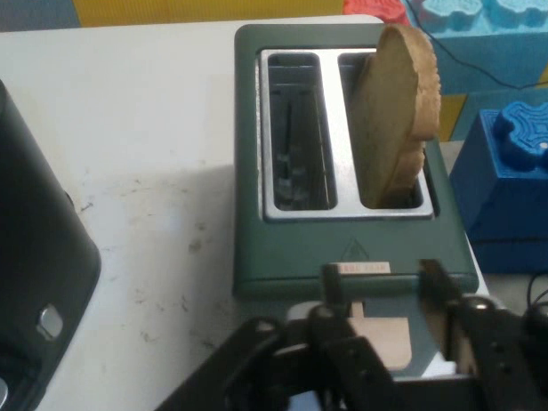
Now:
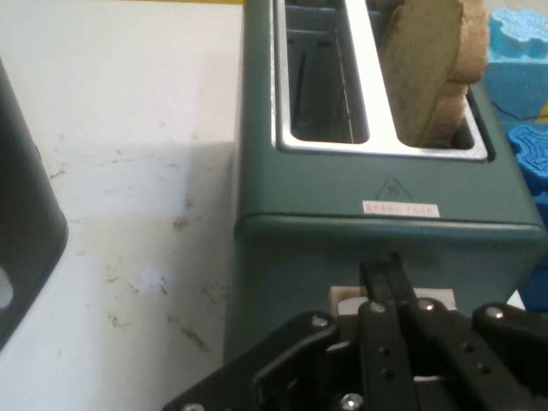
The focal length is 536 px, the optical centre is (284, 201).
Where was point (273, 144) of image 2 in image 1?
[260, 216]
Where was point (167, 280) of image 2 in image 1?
[187, 299]
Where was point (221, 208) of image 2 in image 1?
[228, 229]
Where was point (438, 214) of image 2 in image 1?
[389, 270]
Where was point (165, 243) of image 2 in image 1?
[183, 265]
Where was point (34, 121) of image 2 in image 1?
[61, 157]
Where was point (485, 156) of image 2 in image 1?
[431, 212]
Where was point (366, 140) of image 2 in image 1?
[335, 205]
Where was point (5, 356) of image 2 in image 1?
[61, 372]
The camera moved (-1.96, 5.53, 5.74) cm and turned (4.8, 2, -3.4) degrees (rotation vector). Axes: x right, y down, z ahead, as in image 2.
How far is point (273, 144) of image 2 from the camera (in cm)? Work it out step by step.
Same point in image 1: (260, 216)
Lens distortion: small
With the camera's turn undone = (260, 216) rotated by (-4.8, -2, 3.4) degrees = (239, 259)
Shift in y = 259 - 144 = 115 px
Pixels from centre = 259 - 201 = 58 px
Depth = (focal length * move down - pixels from centre * move ahead) / shift = (536 * 5.53 - 58 * 5.74) / 115 = (2964.08 - 332.92) / 115 = 2631.16 / 115 = 22.9 cm
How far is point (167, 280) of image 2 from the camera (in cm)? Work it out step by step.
Same point in image 1: (187, 299)
Lens distortion: small
With the camera's turn undone = (187, 299) rotated by (-4.8, -2, 3.4) degrees = (158, 340)
Shift in y = 340 - 280 = 60 px
Pixels from centre = 340 - 201 = 139 px
Depth = (focal length * move down - pixels from centre * move ahead) / shift = (536 * 5.53 - 139 * 5.74) / 60 = (2964.08 - 797.86) / 60 = 2166.22 / 60 = 36.1 cm
